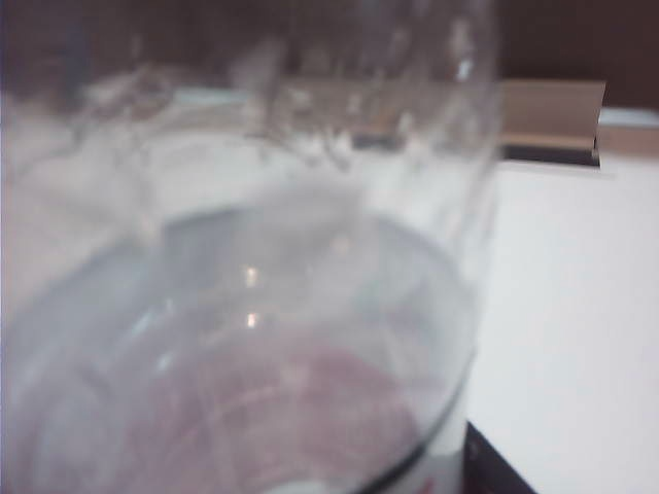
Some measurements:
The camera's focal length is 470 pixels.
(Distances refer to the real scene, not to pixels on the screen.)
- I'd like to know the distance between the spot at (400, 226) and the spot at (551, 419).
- 30.5 centimeters
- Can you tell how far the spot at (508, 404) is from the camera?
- 20.2 centimeters
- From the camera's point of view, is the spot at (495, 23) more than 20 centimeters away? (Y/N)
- Y
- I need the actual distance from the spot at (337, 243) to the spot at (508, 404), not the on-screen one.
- 27.9 centimeters
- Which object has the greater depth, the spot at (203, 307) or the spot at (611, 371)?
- the spot at (203, 307)
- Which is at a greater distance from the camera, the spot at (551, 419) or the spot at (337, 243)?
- the spot at (337, 243)
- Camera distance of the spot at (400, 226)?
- 48.5 centimeters
